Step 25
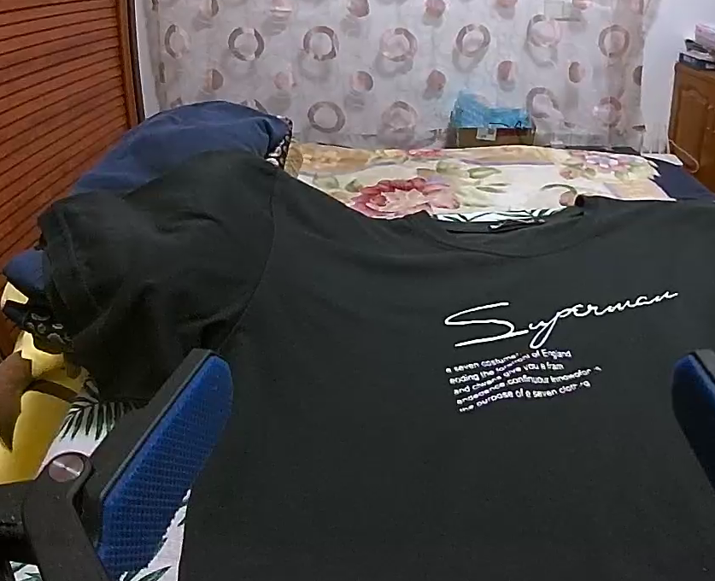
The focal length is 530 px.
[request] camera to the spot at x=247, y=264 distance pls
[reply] Depth: 14.3 inches.
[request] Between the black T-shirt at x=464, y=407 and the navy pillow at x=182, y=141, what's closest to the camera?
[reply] It's the black T-shirt.
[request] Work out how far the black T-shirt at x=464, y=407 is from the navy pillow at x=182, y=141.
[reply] Around 12.6 inches.
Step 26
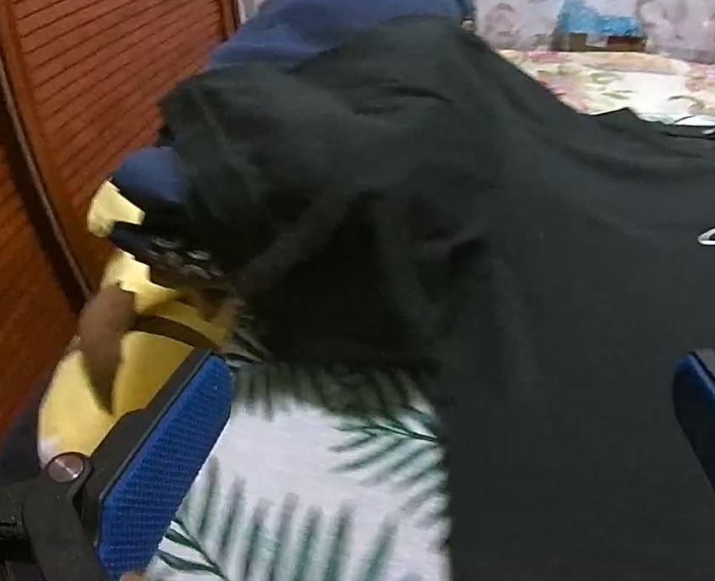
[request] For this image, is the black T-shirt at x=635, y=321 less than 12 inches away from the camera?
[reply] Yep
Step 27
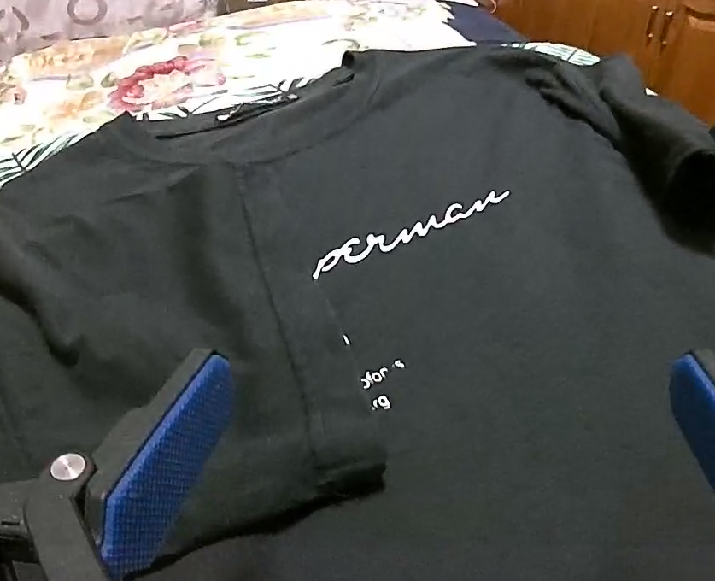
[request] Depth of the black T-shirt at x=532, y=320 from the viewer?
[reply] That's 8.8 inches.
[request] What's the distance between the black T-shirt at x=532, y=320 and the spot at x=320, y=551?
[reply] About 5.2 inches apart.
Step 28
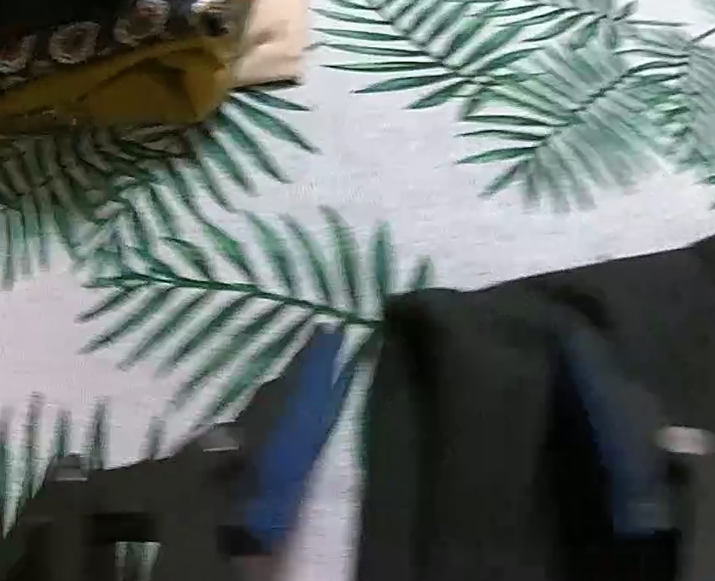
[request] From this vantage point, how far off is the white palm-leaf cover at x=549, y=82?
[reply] It's roughly 7.3 inches from the lens.
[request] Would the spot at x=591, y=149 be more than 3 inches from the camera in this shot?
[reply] Yep
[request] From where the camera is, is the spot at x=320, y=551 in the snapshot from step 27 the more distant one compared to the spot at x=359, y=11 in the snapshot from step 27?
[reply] Nope
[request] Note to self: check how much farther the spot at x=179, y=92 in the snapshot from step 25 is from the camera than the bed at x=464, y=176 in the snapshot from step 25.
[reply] About 32.6 inches.
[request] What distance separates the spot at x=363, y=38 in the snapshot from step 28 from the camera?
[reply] Depth: 7.9 inches.
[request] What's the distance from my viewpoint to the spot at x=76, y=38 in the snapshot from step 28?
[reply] Depth: 5.3 inches.
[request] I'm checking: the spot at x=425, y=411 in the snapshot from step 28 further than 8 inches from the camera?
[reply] Nope
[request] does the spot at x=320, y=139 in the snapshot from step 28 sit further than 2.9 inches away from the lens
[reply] Yep
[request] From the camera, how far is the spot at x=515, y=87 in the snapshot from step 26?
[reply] 12.6 inches, roughly.
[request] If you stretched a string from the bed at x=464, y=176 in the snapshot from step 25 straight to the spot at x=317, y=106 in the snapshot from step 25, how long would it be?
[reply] I get 41.4 inches.
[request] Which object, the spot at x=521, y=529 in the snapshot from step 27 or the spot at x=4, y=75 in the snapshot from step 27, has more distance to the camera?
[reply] The spot at x=4, y=75 in the snapshot from step 27, I'd say.
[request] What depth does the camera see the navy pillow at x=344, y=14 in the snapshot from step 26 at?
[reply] 12.1 inches or so.
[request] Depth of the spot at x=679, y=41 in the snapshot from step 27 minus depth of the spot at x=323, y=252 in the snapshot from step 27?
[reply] My estimate is 34.9 inches.
